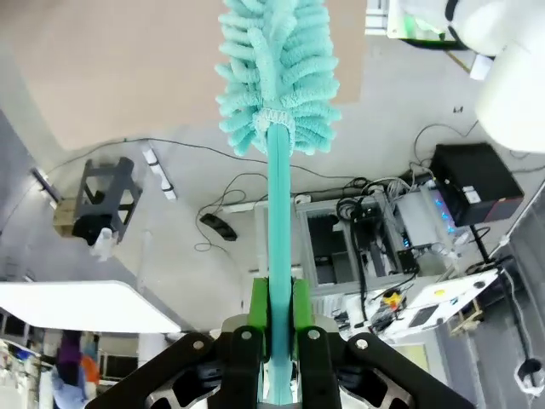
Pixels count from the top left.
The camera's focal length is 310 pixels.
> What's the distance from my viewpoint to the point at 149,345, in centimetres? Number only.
412.5
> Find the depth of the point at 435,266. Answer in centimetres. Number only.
180.6
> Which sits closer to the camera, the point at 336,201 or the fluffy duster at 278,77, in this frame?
fluffy duster at 278,77
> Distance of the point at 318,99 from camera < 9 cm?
No
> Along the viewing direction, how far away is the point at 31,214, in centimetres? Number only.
193.0
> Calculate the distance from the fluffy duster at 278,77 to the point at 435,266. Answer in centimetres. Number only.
201.3
